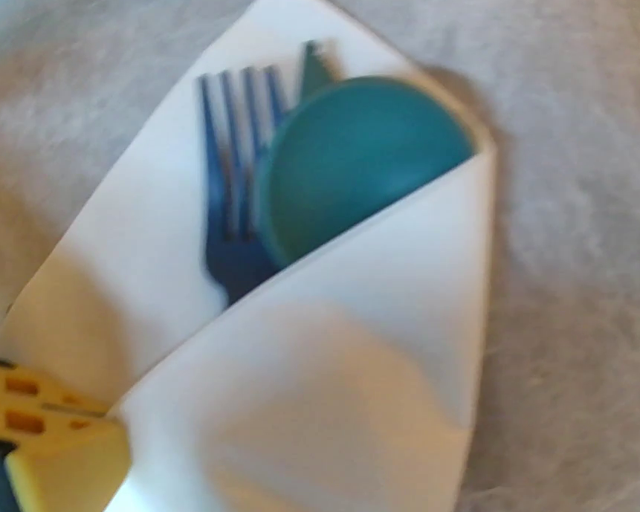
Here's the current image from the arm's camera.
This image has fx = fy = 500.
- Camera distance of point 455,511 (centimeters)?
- 9.9 cm
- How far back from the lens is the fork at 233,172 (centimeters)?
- 11.4 cm
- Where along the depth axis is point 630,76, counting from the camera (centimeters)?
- 9.4 cm
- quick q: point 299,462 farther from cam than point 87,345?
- no
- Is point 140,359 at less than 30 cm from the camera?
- yes
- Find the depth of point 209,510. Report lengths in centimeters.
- 10.2 cm
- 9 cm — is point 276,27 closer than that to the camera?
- no
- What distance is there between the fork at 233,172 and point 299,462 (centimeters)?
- 6.6 cm
